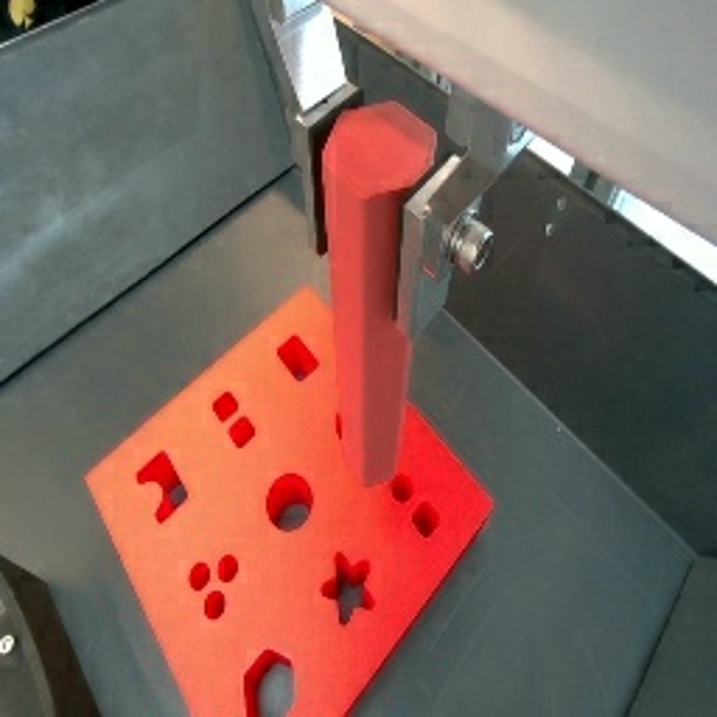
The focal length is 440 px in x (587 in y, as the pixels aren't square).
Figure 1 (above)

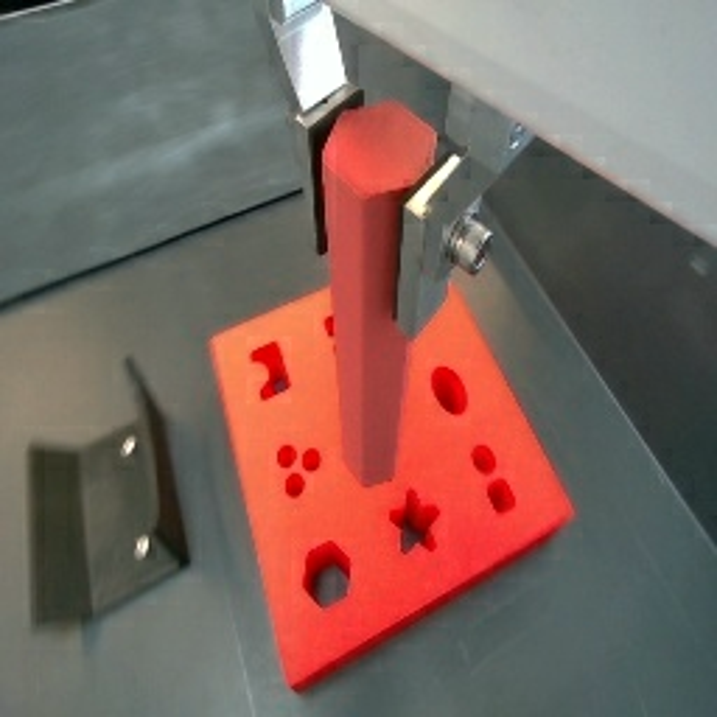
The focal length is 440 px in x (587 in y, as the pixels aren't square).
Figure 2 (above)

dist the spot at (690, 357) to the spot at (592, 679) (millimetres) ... 208
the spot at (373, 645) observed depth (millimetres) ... 325
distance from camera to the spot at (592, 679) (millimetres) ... 330
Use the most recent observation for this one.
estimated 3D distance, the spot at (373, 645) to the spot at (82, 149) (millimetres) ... 491
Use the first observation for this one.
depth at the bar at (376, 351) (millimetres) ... 157
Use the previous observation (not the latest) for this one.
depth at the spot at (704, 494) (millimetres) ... 348
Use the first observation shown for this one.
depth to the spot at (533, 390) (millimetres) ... 439
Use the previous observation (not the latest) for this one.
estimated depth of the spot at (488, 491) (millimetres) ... 398
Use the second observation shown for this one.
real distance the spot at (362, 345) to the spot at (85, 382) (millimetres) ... 401
